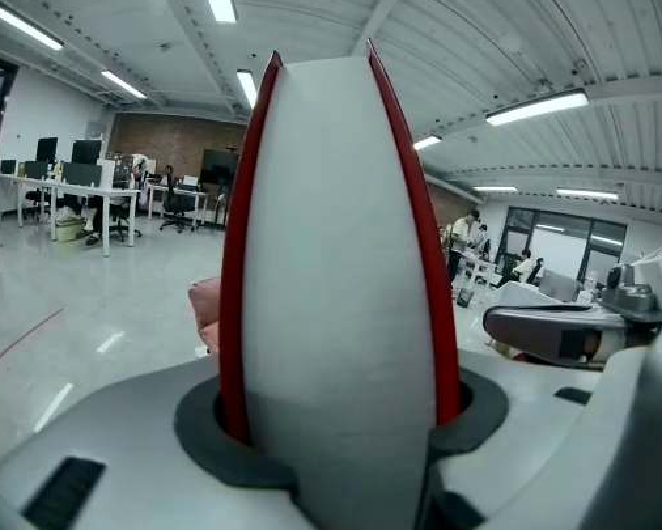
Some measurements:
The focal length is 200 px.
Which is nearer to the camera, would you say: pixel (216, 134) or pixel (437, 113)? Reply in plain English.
Measured from the camera, the closer of pixel (216, 134) and pixel (437, 113) is pixel (437, 113).
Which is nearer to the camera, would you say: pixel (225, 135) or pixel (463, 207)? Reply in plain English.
Measured from the camera, the closer of pixel (225, 135) and pixel (463, 207) is pixel (225, 135).
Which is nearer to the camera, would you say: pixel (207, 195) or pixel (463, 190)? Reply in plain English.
Measured from the camera, the closer of pixel (207, 195) and pixel (463, 190) is pixel (207, 195).
